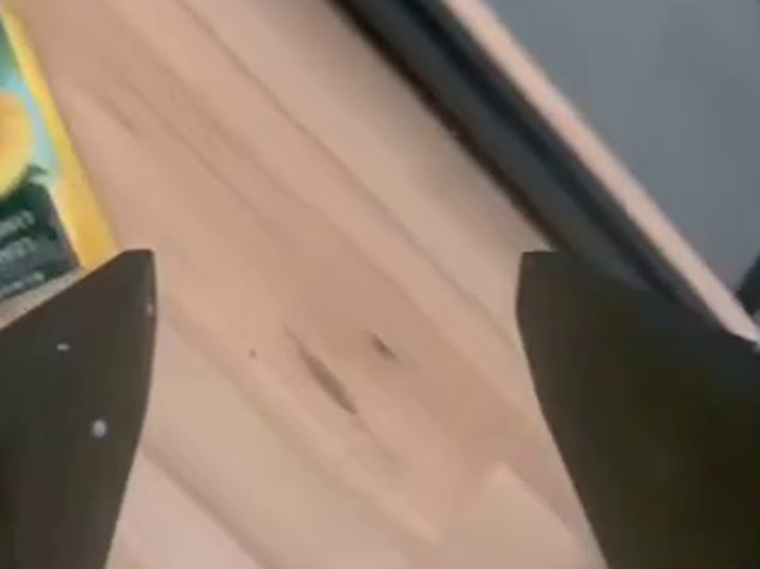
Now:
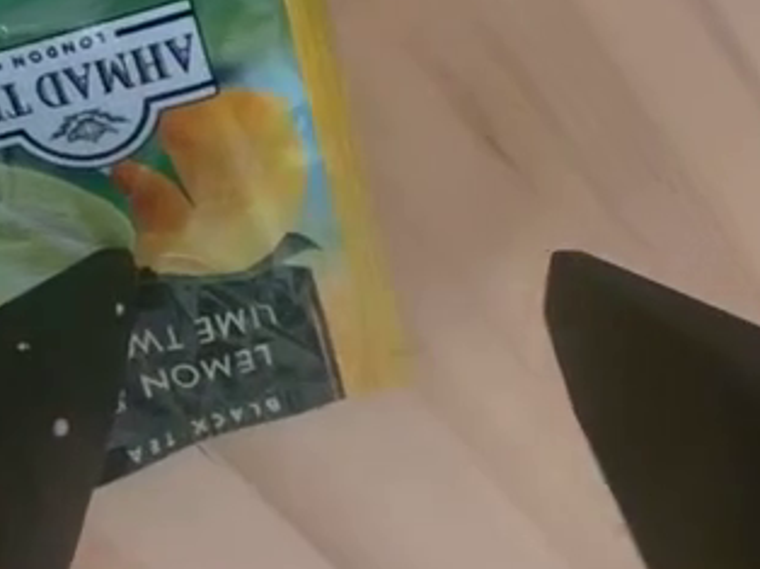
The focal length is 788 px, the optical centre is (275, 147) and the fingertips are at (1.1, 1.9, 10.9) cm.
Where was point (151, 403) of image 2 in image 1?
out of view
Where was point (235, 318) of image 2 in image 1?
[8, 222]
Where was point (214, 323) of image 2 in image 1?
out of view
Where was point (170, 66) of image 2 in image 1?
out of view
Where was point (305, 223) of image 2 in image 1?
[37, 158]
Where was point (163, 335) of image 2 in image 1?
out of view
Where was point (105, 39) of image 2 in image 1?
out of view
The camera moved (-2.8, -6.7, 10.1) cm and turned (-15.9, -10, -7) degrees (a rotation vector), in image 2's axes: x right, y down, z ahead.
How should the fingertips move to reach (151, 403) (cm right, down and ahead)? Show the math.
Match in image 1: out of view, so can't triangulate
Depth: about 10.7 cm
Right of the camera = (x - centre x) * depth / focal length = (151 - 275) * 10.7 / 788 = -1.7 cm
Down from the camera = (y - centre y) * depth / focal length = (403 - 147) * 10.7 / 788 = 3.5 cm
Offset = (right, down, depth) - fingertips = (-1.7, 3.5, 10.7) - (1.1, 1.9, 10.9) = (-2.8, 1.6, -0.2) cm
Between the fingers? maybe
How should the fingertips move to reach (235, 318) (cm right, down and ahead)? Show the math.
Match in image 1: (8, 222)
Lens distortion: small
Without the rotation = (8, 222) rotated by (15.9, 10, 7) degrees = (158, -21)
Disparity in y = -21 - 318 = -339 px
Pixels from centre = -21 - 147 = -168 px
Depth = (focal length * move down - pixels from centre * move ahead) / disparity = (788 * (-6.7) - (-168) * 10.1) / (-339) = (-5279.6 - (-1696.8)) / (-339) = -3582.8 / (-339) = 10.6 cm
Right of the camera = (x - centre x) * depth / focal length = (235 - 275) * 10.6 / 788 = -0.5 cm
Down from the camera = (y - centre y) * depth / focal length = (318 - 147) * 10.6 / 788 = 2.3 cm
Offset = (right, down, depth) - fingertips = (-0.5, 2.3, 10.6) - (1.1, 1.9, 10.9) = (-1.6, 0.4, -0.3) cm
Between the fingers? yes
